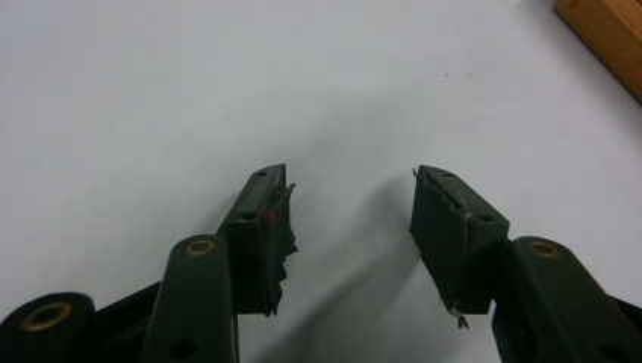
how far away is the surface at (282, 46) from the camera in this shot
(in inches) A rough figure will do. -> Approximately 6 inches.
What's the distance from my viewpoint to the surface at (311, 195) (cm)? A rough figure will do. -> Approximately 11 centimetres.
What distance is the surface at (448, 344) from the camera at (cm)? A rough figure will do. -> Approximately 10 centimetres.
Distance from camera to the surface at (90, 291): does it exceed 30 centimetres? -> Nope.
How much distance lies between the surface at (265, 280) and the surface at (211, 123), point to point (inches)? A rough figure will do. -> Approximately 3 inches.
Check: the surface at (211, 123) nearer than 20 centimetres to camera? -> Yep.
